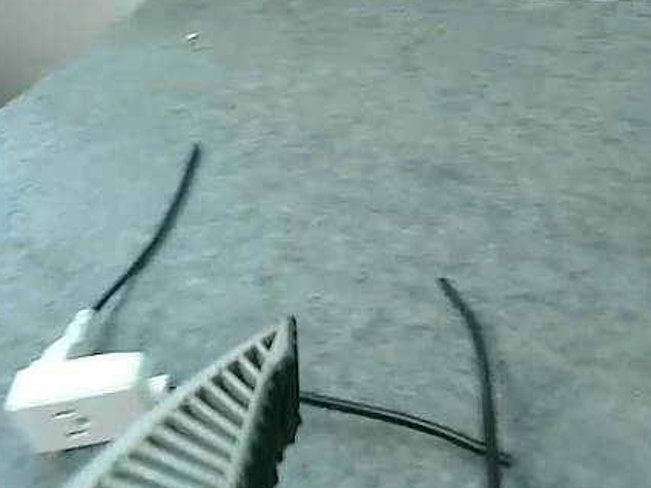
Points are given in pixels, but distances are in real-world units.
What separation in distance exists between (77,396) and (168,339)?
0.057 metres

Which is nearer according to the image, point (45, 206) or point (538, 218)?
point (538, 218)

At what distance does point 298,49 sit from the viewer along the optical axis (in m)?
0.458

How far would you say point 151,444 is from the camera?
3.69 inches

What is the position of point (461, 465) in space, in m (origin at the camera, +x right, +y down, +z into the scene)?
(0.047, 0.076, 0.239)

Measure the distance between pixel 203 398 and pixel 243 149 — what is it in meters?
0.298

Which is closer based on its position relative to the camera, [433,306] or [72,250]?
[433,306]

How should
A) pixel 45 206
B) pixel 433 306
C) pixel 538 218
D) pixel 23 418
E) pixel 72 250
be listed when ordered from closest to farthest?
pixel 23 418
pixel 433 306
pixel 538 218
pixel 72 250
pixel 45 206

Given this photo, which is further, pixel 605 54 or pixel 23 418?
pixel 605 54

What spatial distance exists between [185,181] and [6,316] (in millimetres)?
108

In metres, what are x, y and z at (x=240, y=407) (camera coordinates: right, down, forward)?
(-0.012, 0.023, 0.100)

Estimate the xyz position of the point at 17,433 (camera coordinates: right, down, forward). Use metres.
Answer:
(-0.119, 0.073, 0.282)

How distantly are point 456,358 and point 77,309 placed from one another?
173 millimetres

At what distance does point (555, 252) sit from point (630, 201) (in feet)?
0.158

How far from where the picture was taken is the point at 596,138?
346 mm

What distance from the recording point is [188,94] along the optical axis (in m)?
0.441

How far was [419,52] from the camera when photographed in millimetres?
431

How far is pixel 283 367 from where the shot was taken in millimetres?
110

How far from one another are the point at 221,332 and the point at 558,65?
250mm

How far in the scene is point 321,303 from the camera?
30.1cm

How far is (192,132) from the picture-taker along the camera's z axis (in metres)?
0.410

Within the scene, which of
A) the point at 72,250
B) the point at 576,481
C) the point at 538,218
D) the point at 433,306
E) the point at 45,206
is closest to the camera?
the point at 576,481

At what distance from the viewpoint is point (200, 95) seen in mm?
437
